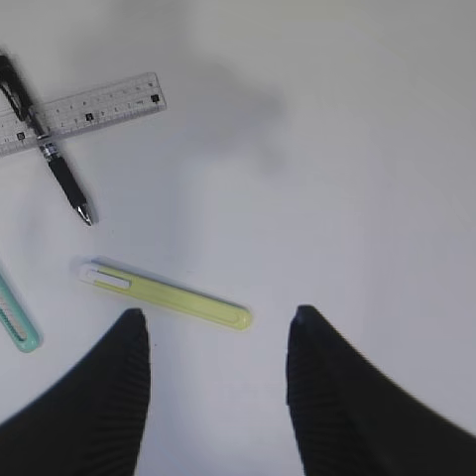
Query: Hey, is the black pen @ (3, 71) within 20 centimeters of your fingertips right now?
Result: no
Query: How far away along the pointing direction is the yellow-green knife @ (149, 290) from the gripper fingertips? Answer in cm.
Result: about 20.1 centimeters
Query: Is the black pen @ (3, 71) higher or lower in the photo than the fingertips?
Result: higher
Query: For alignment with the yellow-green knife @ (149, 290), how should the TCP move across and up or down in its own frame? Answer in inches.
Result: left: 1.8 inches / down: 4.7 inches
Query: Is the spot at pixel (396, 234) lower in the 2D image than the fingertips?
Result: no
